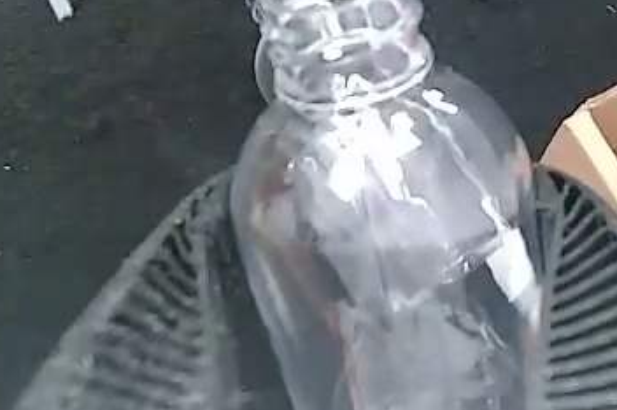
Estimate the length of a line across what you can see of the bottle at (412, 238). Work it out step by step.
Real size ≈ 4.3 cm
Endpoints: (240, 251), (530, 230)
Apparent size = √((530 - 240)² + (251 - 230)²) = 291 px
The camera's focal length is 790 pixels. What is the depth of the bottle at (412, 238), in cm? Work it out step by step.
Distance from the camera = focal length × real size / apparent size = 790 × 4.3 / 291 = 11.7 cm
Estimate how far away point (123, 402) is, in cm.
8.6
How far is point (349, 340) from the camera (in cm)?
11.4
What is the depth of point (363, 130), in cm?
11.1
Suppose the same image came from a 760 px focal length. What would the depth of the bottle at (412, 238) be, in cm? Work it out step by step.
Distance from the camera = focal length × real size / apparent size = 760 × 4.3 / 291 = 11.2 cm
